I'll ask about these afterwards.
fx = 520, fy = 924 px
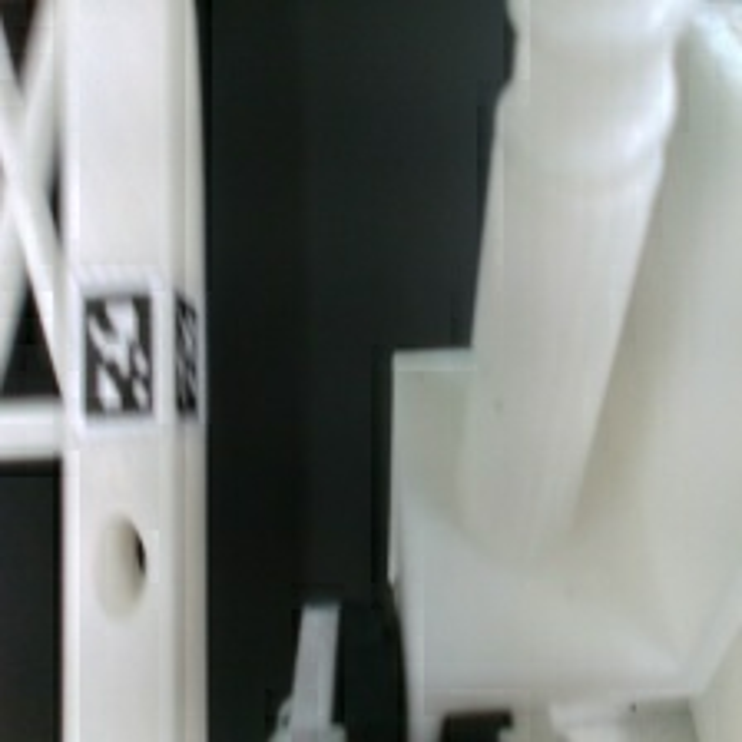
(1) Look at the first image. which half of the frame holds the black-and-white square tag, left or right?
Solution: left
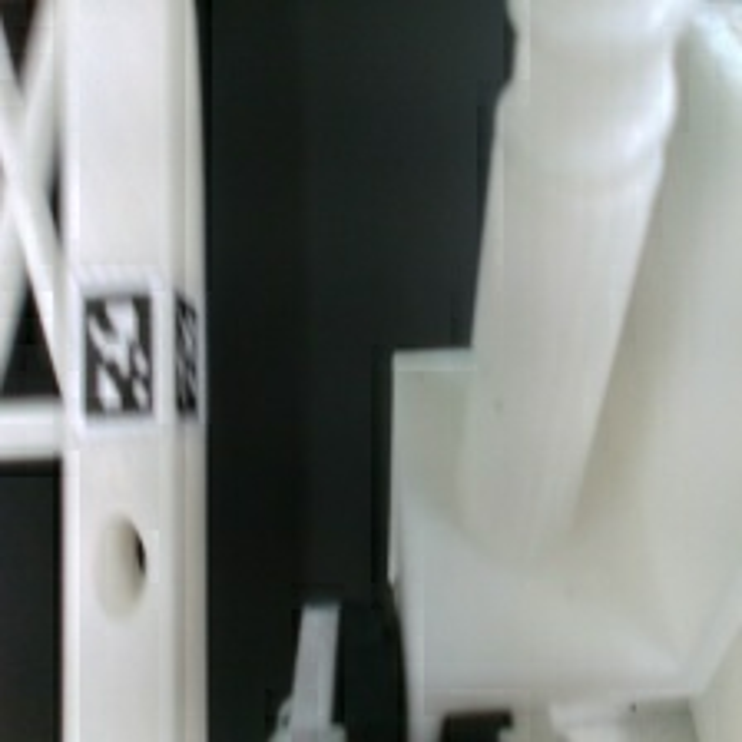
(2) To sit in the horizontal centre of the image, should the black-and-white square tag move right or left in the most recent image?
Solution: right
